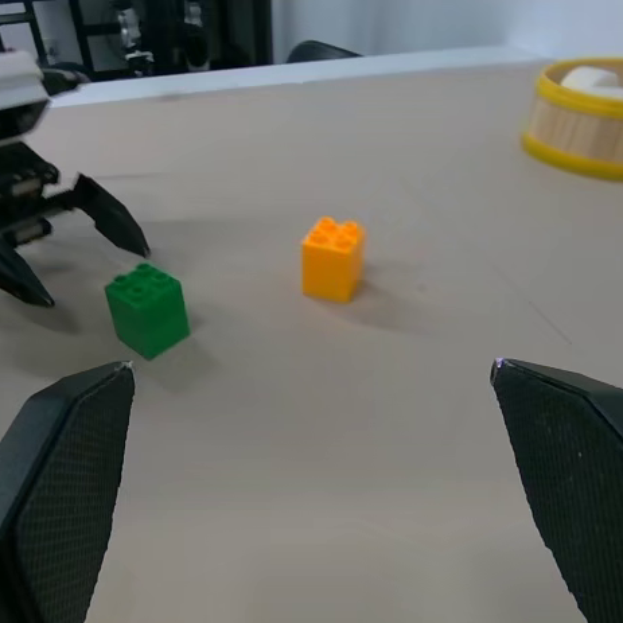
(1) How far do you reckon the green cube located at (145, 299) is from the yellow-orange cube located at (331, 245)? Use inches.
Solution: Close to 4.5 inches.
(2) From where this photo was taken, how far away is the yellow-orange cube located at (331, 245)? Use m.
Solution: It's roughly 0.322 metres from the lens.
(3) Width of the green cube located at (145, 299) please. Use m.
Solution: Just about 0.044 metres.
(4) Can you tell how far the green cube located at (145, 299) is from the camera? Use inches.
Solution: It's 11.3 inches away.
